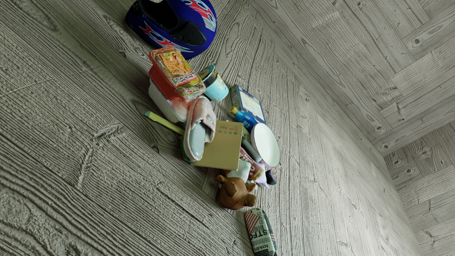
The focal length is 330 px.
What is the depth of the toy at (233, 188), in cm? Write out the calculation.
Opposite edges: (239, 159), (238, 209)
Real span: about 15.8 cm
Span in pixels = sqrt((239 - 238)^2 + (209 - 159)^2) = 50 px
Distance = focal length * real span / span in pixels = 330 * 15.8 / 50 = 104.3 cm
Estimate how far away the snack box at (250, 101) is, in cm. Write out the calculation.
Opposite edges: (231, 87), (265, 124)
Real span: about 23.1 cm
Span in pixels = sqrt((265 - 231)^2 + (124 - 87)^2) = 50 px
Distance = focal length * real span / span in pixels = 330 * 23.1 / 50 = 152.5 cm
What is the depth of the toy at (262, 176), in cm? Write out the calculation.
Opposite edges: (260, 163), (265, 187)
Real span: about 9.5 cm
Span in pixels = sqrt((265 - 260)^2 + (187 - 163)^2) = 25 px
Distance = focal length * real span / span in pixels = 330 * 9.5 / 25 = 125.4 cm
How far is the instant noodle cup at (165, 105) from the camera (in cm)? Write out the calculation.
Opposite edges: (150, 78), (185, 122)
Real span: about 18.2 cm
Span in pixels = sqrt((185 - 150)^2 + (122 - 78)^2) = 56 px
Distance = focal length * real span / span in pixels = 330 * 18.2 / 56 = 107.2 cm
